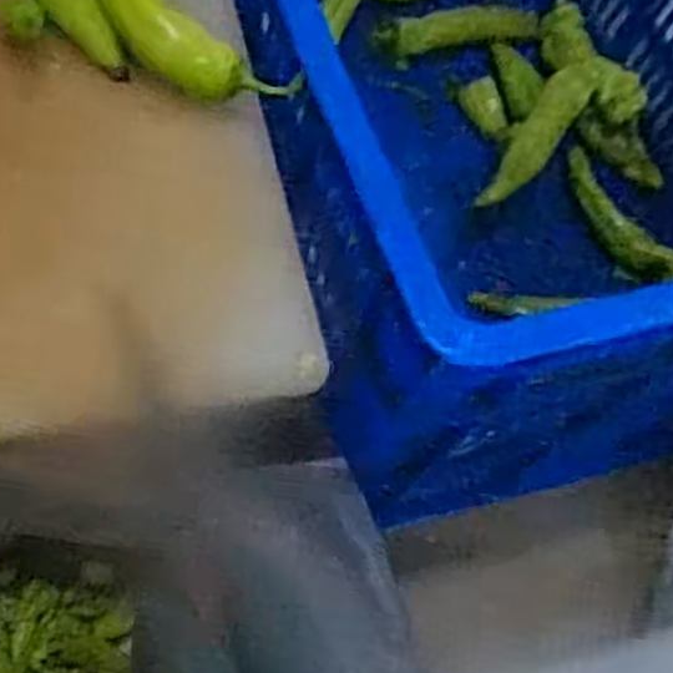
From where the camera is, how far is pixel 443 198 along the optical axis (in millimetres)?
942

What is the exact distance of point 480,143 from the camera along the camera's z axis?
0.97m

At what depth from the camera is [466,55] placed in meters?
1.00

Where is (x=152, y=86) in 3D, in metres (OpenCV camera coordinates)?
(-0.106, -0.142, 0.543)

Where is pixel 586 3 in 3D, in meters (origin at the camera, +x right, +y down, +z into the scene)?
(0.237, -0.327, 1.025)

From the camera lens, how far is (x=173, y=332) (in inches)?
19.98

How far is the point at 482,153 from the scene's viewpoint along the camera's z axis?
3.165ft

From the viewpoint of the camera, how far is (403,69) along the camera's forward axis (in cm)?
100.0

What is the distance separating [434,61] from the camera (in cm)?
100.4

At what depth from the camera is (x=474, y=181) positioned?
3.123 feet

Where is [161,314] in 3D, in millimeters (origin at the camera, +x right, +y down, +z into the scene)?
(-96, -12, 512)

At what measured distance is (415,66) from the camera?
1.00m
